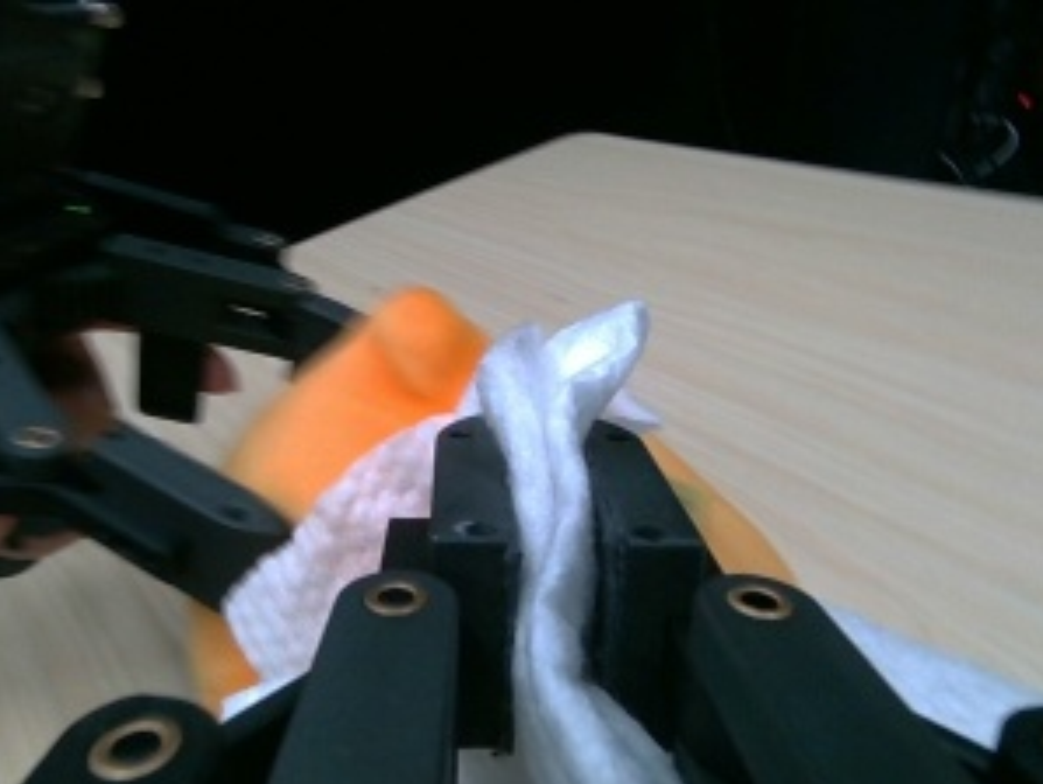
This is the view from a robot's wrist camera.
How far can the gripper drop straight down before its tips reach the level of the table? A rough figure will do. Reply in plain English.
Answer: The tool tip's height over the table is 0.13 m.
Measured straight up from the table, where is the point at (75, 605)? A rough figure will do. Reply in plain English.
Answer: Relative to the table, the height of the point at (75, 605) is 0.00 m.
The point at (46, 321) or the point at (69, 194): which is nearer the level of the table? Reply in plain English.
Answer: The one that's lower is the point at (46, 321).
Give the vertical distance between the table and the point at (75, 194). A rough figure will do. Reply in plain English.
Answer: Measured up from the table, the point at (75, 194) is at 0.15 m.
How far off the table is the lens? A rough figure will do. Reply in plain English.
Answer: The camera is 0.20 m above the table.
